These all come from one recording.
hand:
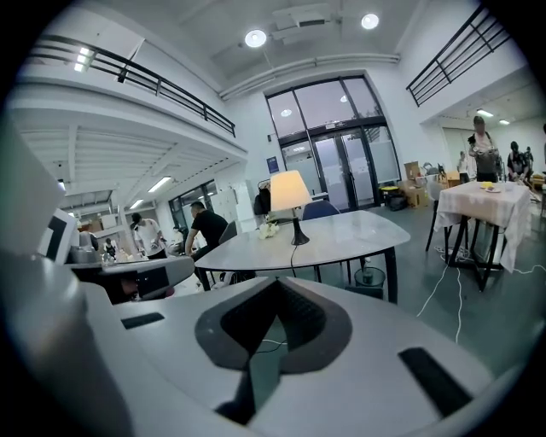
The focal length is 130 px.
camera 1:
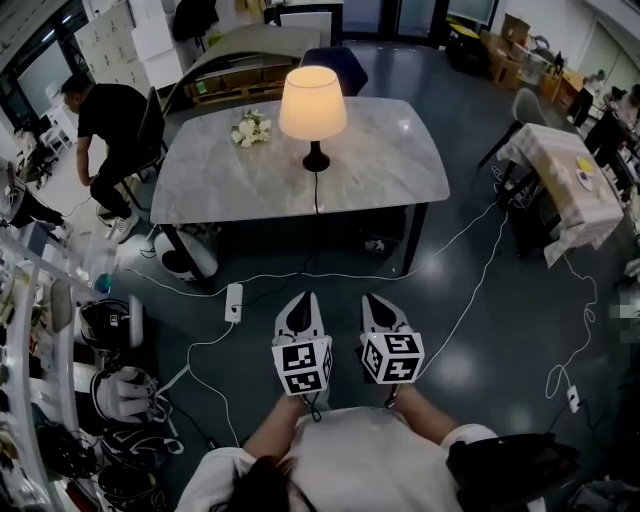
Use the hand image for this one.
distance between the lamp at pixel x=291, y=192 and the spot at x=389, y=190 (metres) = 3.9
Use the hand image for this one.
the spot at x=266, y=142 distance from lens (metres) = 3.6
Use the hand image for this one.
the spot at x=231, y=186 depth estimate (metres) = 4.0
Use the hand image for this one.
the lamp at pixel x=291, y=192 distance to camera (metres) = 0.6
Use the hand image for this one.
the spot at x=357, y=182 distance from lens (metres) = 3.4
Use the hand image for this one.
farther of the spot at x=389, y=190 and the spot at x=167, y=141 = spot at x=389, y=190
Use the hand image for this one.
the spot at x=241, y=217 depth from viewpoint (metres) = 3.8
